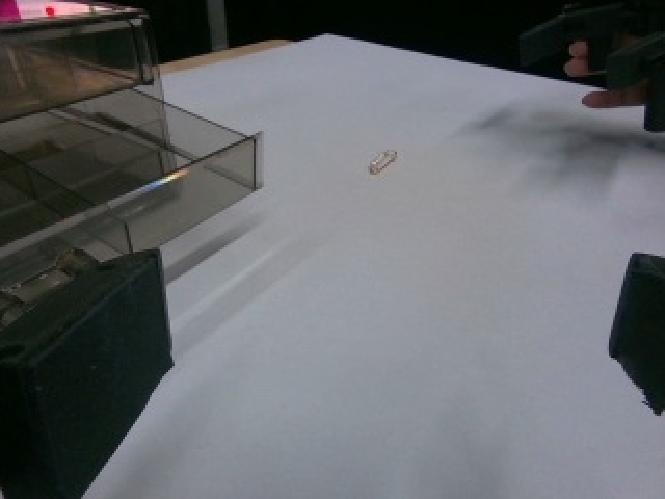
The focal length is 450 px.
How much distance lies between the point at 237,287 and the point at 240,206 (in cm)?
7.7

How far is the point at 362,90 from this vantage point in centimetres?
48.4

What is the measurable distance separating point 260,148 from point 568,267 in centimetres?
17.6

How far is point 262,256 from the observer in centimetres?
24.1

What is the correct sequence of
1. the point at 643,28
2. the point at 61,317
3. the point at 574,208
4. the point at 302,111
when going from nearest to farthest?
the point at 61,317 < the point at 574,208 < the point at 643,28 < the point at 302,111

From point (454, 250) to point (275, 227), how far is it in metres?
0.103

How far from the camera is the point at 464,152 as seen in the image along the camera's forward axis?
361 millimetres

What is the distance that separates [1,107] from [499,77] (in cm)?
51.9

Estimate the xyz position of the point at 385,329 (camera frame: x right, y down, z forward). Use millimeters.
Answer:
(24, 36, 201)

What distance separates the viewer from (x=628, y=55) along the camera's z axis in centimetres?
26.9

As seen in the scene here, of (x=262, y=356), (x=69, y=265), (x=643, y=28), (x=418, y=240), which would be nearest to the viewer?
(x=69, y=265)

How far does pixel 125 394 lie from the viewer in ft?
0.244

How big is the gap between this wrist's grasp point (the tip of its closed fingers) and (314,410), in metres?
0.078

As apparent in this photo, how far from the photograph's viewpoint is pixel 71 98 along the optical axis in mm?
210

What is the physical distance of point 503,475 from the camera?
149 millimetres

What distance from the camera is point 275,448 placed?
15.5 centimetres

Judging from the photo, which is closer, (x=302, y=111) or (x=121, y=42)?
(x=121, y=42)

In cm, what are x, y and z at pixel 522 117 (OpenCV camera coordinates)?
(18.7, -13.0, 43.5)

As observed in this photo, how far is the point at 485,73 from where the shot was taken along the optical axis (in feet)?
1.827

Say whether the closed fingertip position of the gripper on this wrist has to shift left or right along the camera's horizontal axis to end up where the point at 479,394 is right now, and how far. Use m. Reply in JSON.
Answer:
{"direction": "right", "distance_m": 0.044}

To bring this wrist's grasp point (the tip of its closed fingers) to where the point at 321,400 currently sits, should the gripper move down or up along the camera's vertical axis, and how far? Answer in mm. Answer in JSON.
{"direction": "down", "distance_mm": 49}

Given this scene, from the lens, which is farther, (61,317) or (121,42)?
(121,42)

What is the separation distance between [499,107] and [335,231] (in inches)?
11.43

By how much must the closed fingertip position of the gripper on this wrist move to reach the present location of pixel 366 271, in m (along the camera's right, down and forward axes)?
(0.005, 0.004, 0.121)

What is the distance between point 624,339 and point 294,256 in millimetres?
178

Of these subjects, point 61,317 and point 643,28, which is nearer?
point 61,317

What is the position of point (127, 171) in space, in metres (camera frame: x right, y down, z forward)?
(-0.108, -0.041, 0.242)
